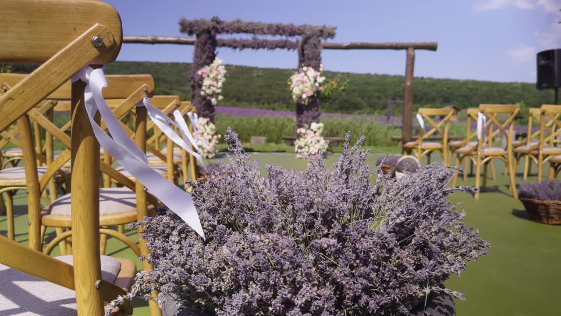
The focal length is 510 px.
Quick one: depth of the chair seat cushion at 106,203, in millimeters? Around 2112 millimeters.
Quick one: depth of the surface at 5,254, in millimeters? Around 1434 millimeters.
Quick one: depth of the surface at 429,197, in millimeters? Around 1647 millimeters.
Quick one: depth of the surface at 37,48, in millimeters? Around 1415 millimeters.
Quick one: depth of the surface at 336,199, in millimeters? Around 1567 millimeters.
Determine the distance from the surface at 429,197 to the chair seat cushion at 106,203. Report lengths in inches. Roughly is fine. Looks like 51 inches.
